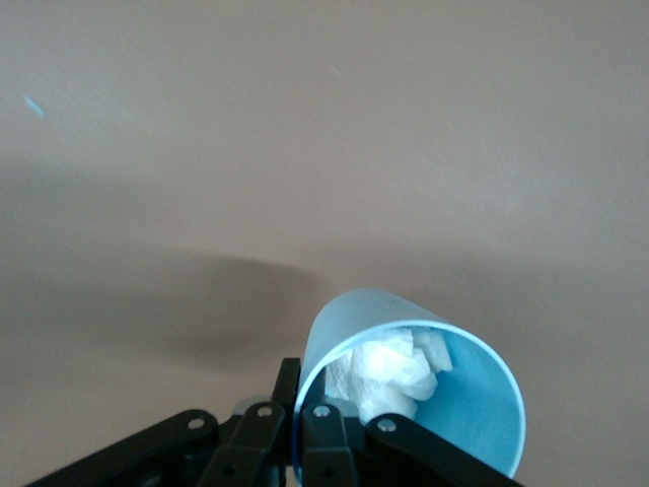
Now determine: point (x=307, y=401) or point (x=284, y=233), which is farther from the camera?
point (x=284, y=233)
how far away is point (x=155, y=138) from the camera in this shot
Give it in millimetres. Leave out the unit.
237
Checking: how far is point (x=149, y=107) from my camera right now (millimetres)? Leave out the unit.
234
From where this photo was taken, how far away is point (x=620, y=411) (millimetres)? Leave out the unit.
312
